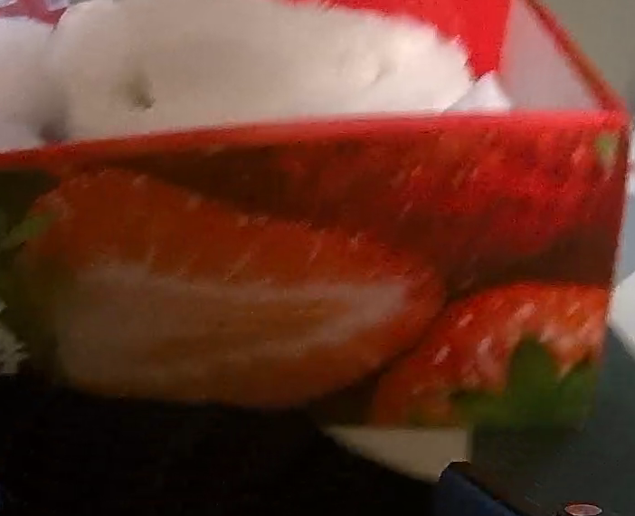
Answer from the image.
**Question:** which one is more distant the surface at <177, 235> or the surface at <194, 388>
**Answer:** The surface at <194, 388>

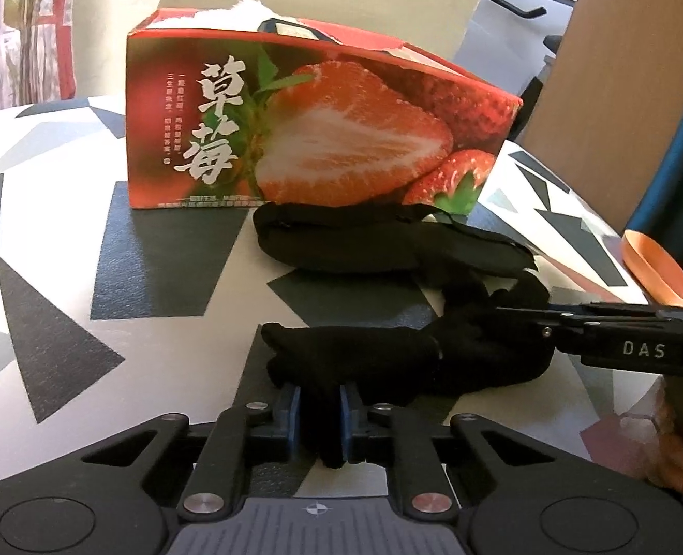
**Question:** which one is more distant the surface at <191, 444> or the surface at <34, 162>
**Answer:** The surface at <34, 162>

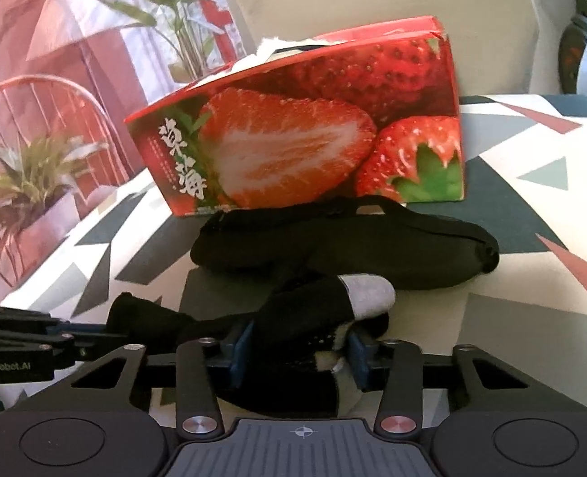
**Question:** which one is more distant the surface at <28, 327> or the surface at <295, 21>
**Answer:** The surface at <295, 21>

